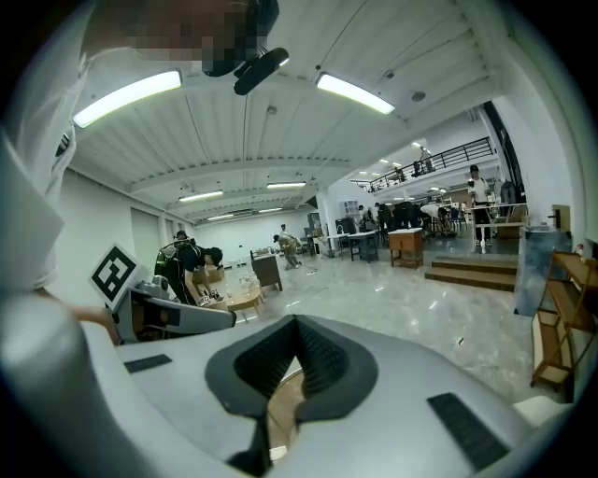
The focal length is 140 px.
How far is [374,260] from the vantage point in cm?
345.3

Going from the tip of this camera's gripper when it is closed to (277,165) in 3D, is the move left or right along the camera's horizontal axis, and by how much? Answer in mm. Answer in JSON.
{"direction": "left", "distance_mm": 441}

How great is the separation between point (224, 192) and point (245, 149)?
2.155m

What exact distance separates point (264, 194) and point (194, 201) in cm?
225.8

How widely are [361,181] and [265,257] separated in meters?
4.448

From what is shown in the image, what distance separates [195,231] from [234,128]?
4.325 metres

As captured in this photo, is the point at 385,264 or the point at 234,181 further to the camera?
the point at 234,181

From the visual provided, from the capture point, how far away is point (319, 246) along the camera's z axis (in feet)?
16.662

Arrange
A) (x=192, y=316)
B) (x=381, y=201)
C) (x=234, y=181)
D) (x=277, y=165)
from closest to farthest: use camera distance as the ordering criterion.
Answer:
(x=192, y=316), (x=277, y=165), (x=234, y=181), (x=381, y=201)

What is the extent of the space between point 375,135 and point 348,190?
2.558 metres

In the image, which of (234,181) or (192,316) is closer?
(192,316)

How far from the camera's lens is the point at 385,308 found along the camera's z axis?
1453mm

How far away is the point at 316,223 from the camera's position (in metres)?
5.119

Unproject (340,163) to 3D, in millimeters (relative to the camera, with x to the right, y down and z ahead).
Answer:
(1117, -2153, 3397)

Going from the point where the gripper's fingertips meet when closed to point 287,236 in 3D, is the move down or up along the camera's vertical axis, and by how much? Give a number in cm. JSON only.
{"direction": "up", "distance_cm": 27.3}

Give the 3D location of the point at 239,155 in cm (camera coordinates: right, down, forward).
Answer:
(-115.4, -174.2, 238.3)

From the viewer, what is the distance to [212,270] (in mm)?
4339

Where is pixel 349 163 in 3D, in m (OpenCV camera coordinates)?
(1.407, -2.217, 3.457)

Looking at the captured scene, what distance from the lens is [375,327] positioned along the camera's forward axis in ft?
3.977

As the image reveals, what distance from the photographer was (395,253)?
2936 mm

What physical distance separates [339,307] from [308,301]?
532mm

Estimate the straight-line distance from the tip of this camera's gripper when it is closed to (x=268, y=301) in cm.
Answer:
250.6

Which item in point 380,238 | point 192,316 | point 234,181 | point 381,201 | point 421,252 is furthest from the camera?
point 381,201

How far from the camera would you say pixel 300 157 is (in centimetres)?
296.3

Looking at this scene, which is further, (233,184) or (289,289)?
(233,184)

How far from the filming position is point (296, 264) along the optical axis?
4.379 metres

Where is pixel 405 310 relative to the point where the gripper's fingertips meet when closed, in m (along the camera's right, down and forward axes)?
(1.213, 0.698, 1.191)
